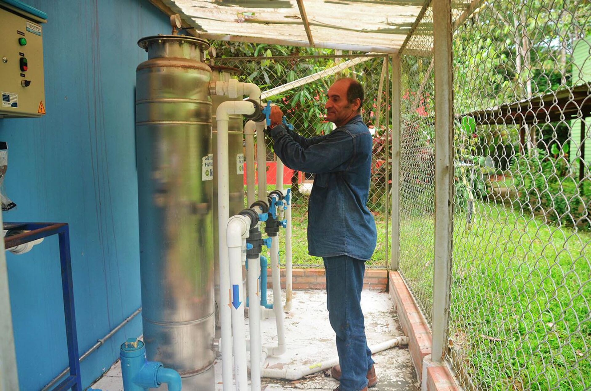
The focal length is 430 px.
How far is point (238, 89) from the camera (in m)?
2.584
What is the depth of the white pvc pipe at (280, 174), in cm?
333.6
